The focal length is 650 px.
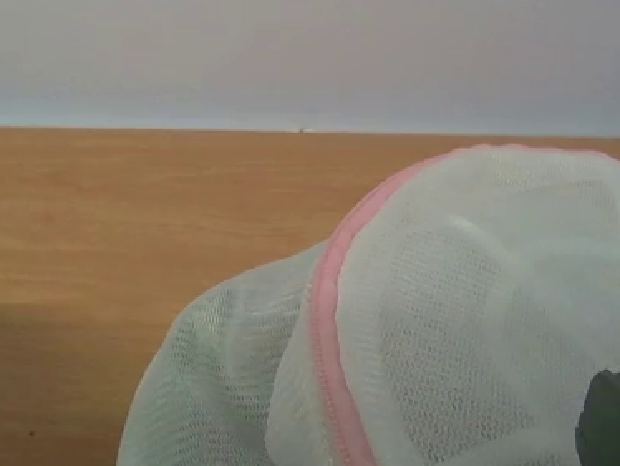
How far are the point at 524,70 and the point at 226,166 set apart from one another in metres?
0.232

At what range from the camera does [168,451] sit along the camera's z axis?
0.168 m

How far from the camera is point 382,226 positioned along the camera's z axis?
144 mm

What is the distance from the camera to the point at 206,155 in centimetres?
44.2

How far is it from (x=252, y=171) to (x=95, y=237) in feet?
0.368

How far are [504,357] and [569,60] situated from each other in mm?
415

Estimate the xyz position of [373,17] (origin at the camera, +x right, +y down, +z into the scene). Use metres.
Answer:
(0.046, -0.154, 0.457)

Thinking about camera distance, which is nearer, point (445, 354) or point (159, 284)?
point (445, 354)

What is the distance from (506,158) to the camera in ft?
0.565

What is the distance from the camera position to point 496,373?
0.383ft

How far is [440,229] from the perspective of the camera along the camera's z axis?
147mm

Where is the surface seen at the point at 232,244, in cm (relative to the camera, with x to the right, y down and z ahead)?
(-4.2, 0.6, 35.5)

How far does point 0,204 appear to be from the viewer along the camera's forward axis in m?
0.390

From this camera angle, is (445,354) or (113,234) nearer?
(445,354)

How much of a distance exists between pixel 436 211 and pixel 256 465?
7.2 cm

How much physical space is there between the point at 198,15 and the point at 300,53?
0.260 ft

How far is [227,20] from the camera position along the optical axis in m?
0.456

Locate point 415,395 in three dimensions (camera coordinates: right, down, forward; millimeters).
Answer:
(17, 26, 111)

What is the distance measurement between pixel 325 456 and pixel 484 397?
0.028 meters

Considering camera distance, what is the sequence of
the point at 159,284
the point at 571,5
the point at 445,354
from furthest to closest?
the point at 571,5 → the point at 159,284 → the point at 445,354

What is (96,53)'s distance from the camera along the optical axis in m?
0.468

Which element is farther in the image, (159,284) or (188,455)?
(159,284)

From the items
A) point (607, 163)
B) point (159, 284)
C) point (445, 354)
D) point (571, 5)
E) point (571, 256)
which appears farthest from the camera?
point (571, 5)
